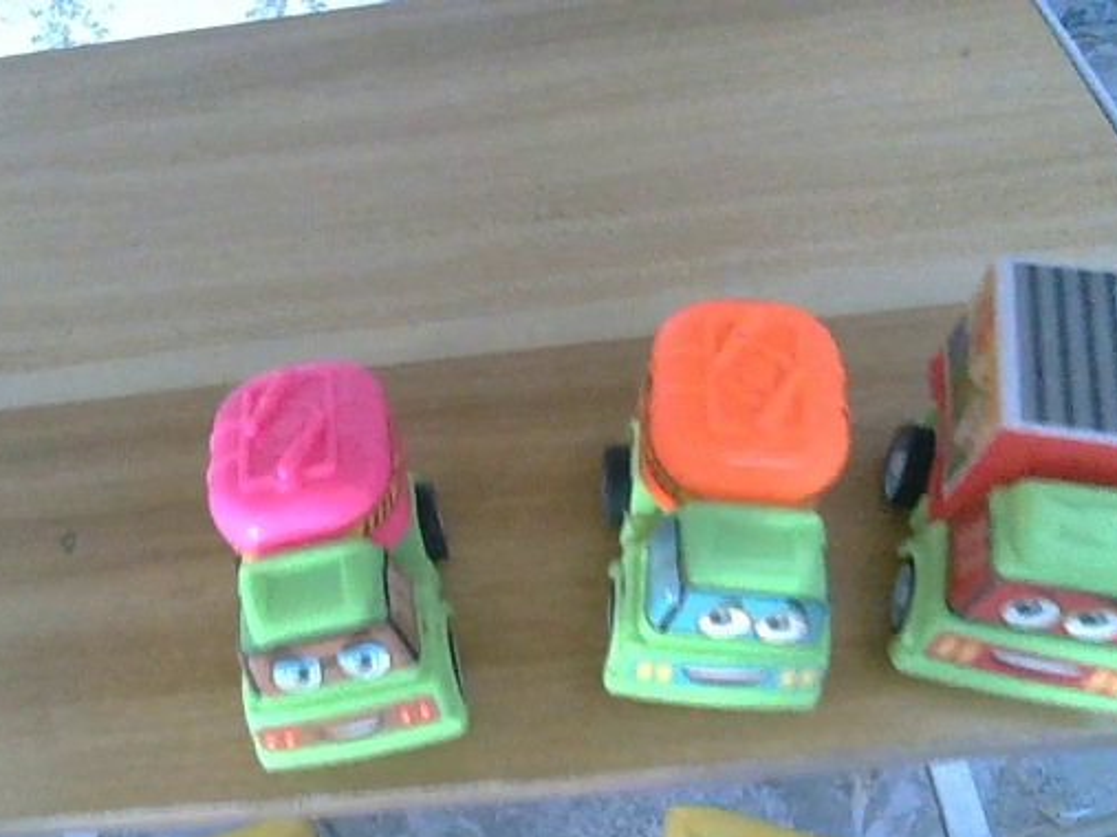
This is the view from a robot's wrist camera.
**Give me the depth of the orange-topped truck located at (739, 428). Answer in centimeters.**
10.5 cm.

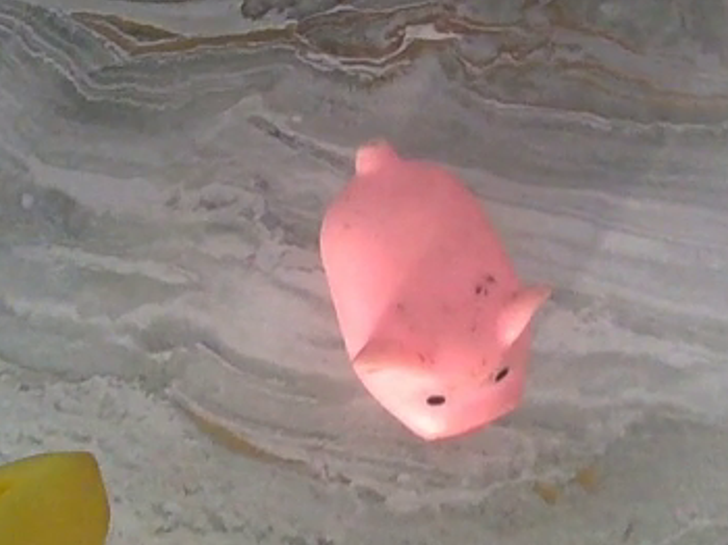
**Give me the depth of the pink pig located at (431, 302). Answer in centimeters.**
12.8 cm.

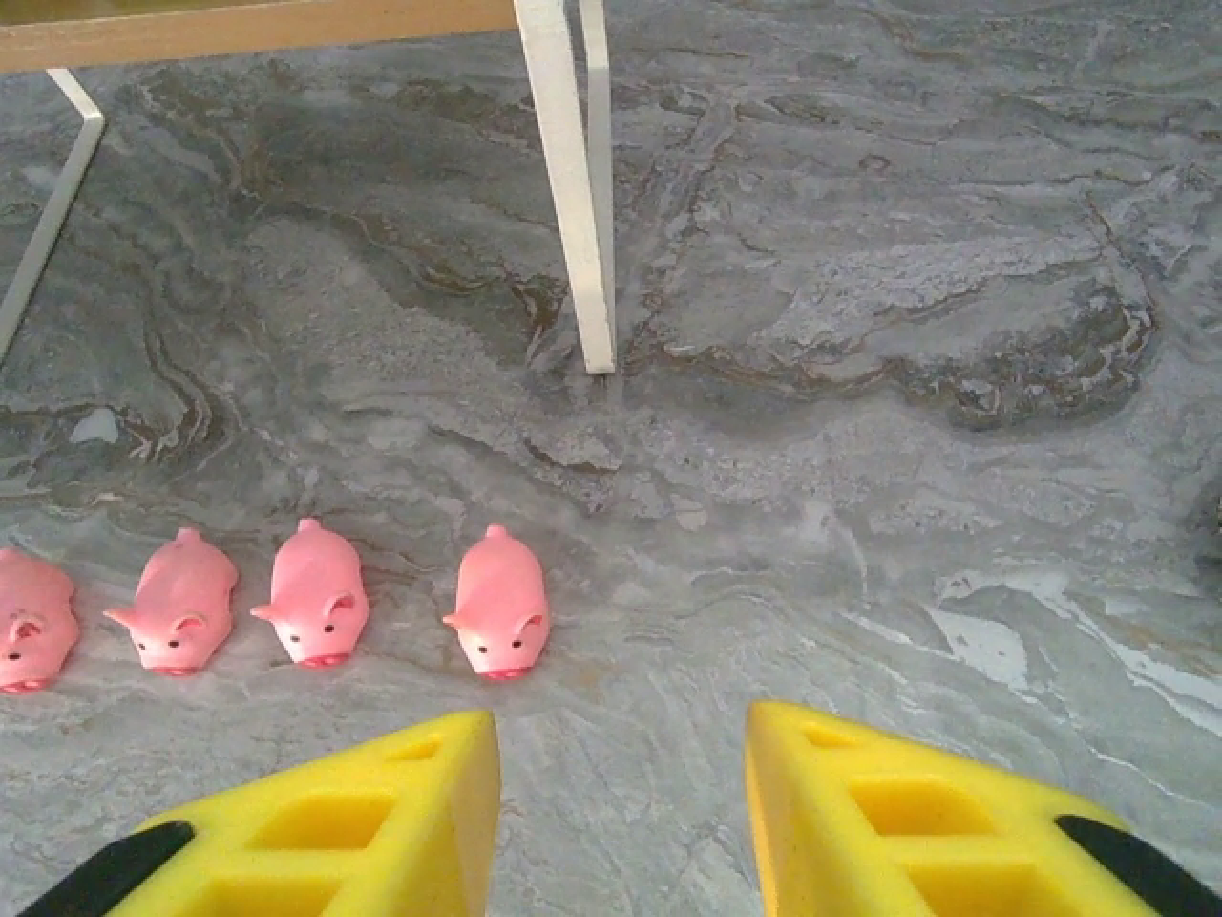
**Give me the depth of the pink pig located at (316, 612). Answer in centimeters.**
24.7 cm.

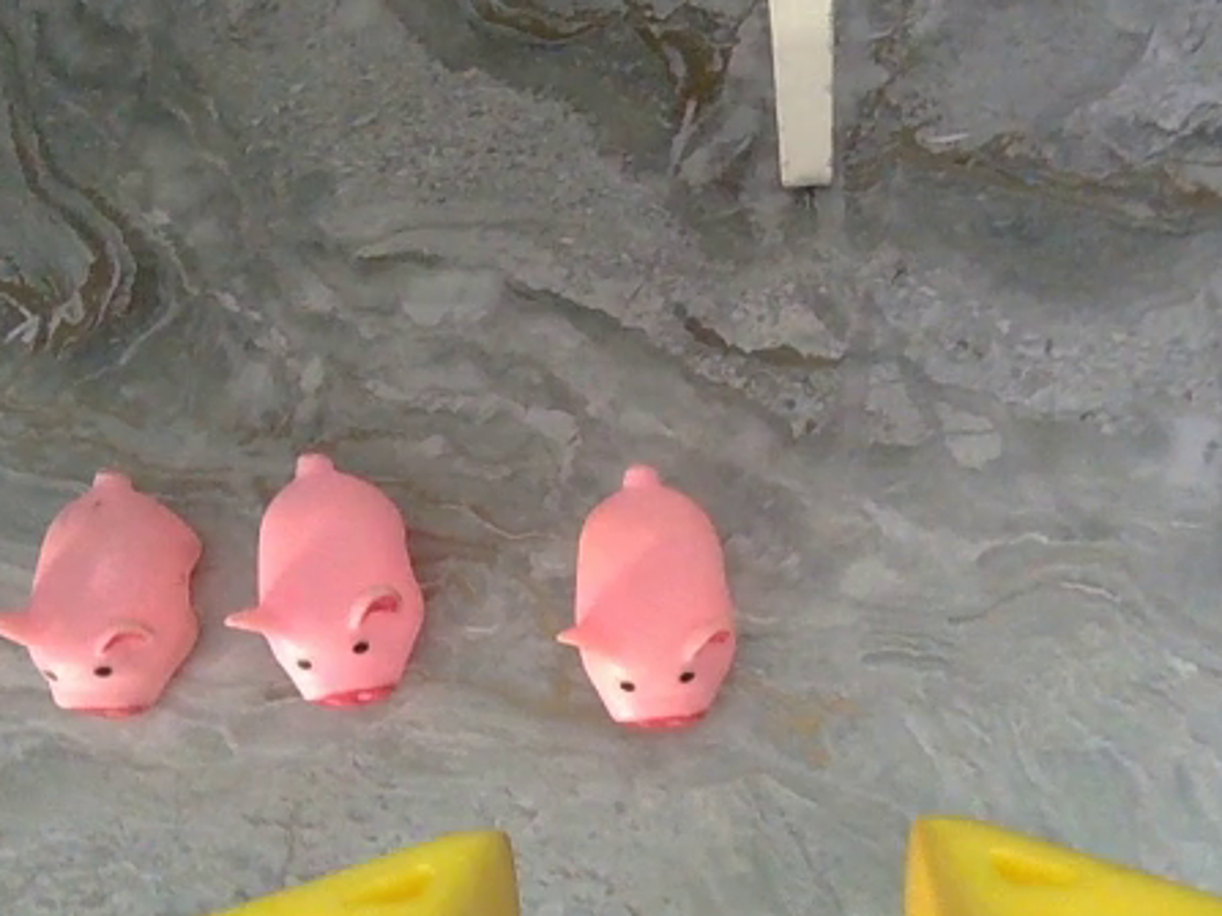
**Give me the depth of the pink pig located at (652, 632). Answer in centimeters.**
19.8 cm.

